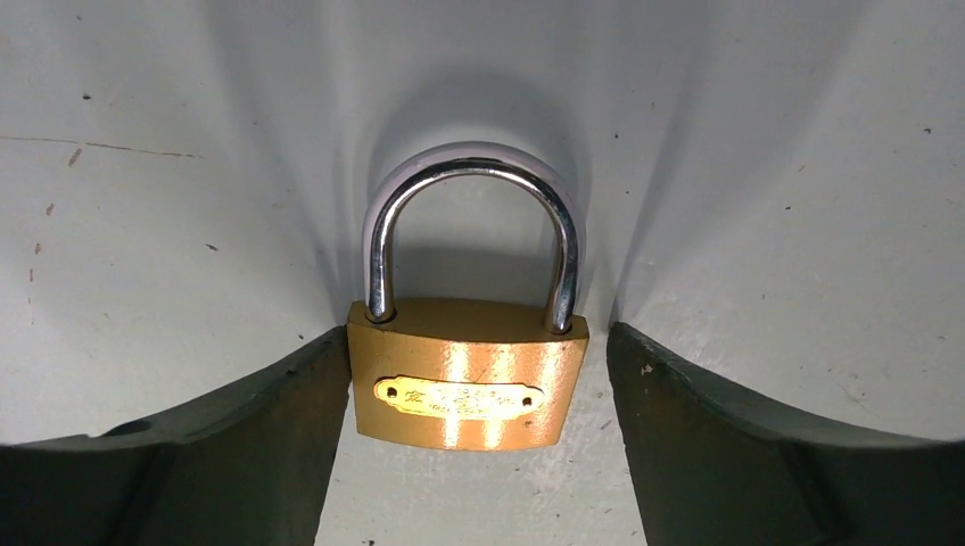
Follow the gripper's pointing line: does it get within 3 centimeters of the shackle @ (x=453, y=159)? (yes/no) No.
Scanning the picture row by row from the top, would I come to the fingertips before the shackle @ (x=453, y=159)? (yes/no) No.
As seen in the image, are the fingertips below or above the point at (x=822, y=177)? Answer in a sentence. The fingertips appear below the point at (x=822, y=177) in the image.
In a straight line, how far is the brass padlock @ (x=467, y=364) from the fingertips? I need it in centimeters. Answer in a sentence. The brass padlock @ (x=467, y=364) is located 2.0 centimeters from the end effector's fingertips.
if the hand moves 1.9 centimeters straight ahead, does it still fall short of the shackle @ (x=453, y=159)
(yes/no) No.
